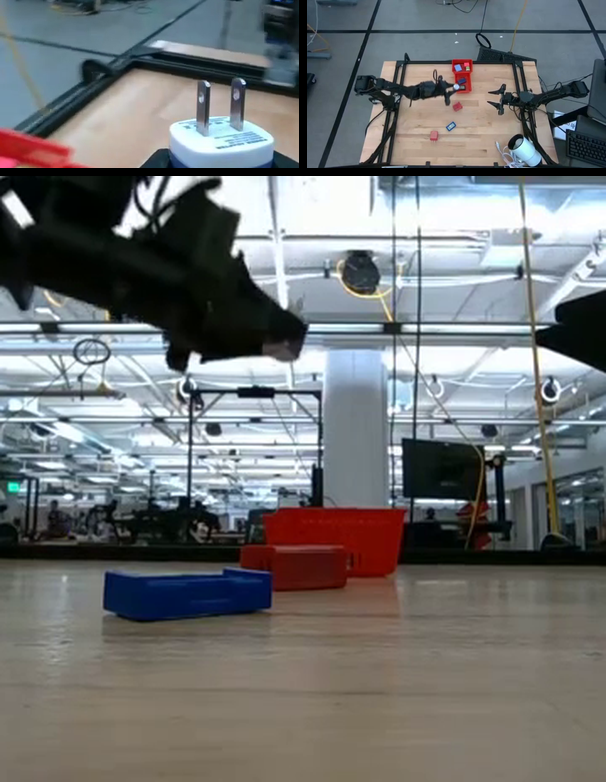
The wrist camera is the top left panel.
Query: Of the two, the small plug adapter at (222, 155) and the spot at (113, 46), which one is farther back?
[A] the small plug adapter at (222, 155)
[B] the spot at (113, 46)
Result: B
Query: Find the real distance, not the image one, between the small plug adapter at (222, 155) and the spot at (168, 100).
[A] 0.93 metres
[B] 0.44 metres
Result: B
Query: Given 6 metres, is the spot at (29, 24) nearer the camera than that?
[A] Yes
[B] No
Result: A
Query: camera to the spot at (36, 109) distance pls
[A] 1.96 metres
[B] 1.25 metres
Result: A
